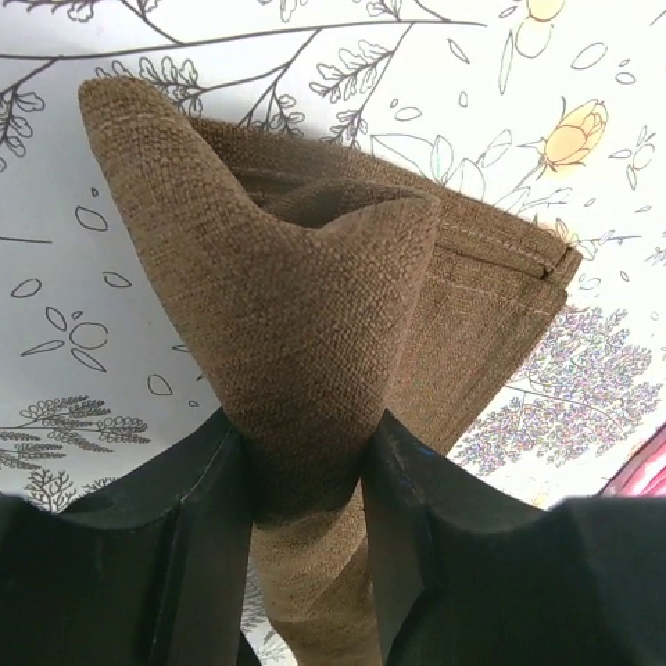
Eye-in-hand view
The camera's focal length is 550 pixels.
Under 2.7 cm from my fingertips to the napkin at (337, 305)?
no
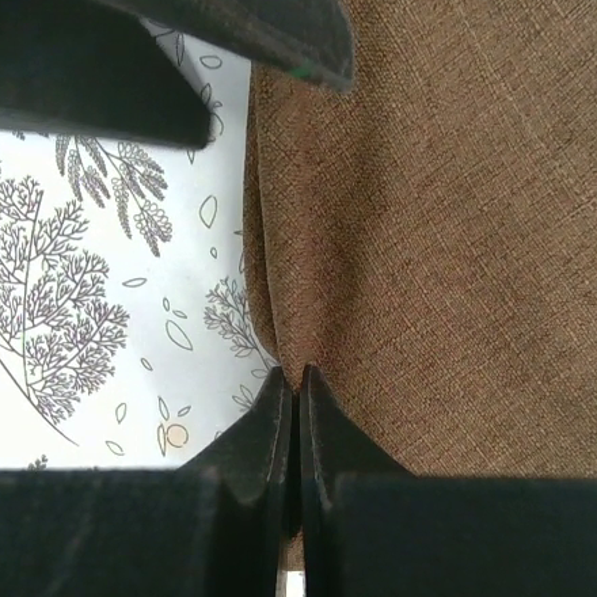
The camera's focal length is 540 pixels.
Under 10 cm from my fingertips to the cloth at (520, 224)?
yes
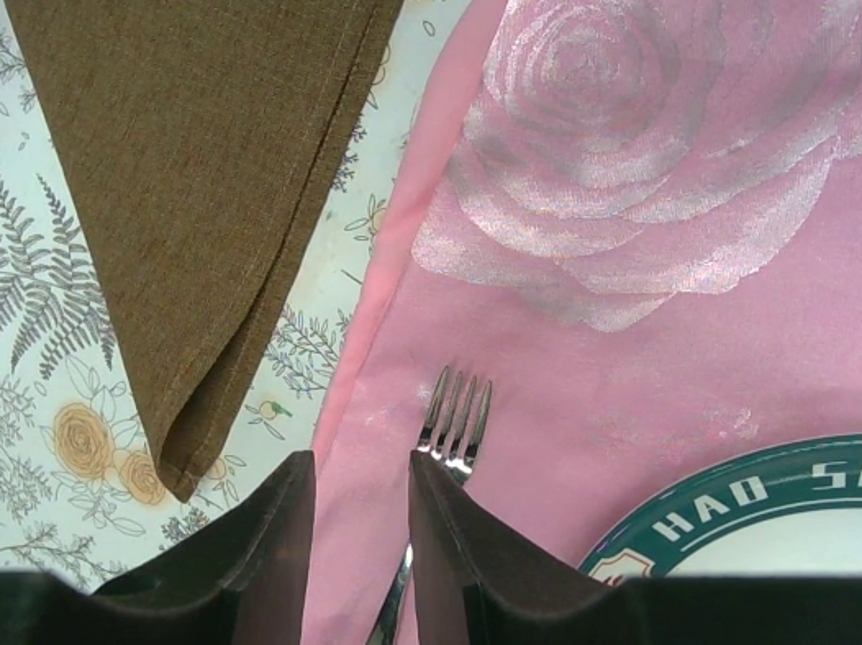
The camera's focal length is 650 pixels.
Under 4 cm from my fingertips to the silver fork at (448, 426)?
no
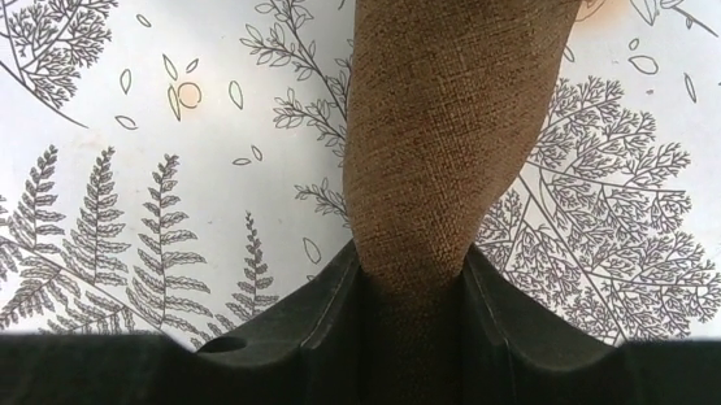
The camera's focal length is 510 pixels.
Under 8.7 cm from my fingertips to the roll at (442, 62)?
yes
